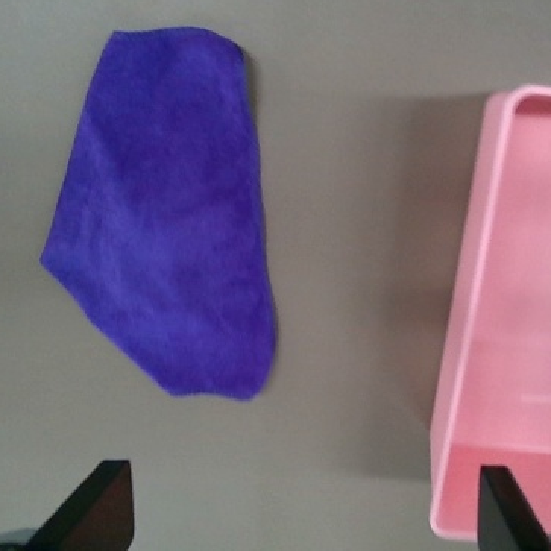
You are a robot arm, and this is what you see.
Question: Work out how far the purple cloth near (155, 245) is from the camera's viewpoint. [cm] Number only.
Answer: 44.9

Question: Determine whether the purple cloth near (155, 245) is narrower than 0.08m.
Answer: no

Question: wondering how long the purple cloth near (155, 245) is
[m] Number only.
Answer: 0.286

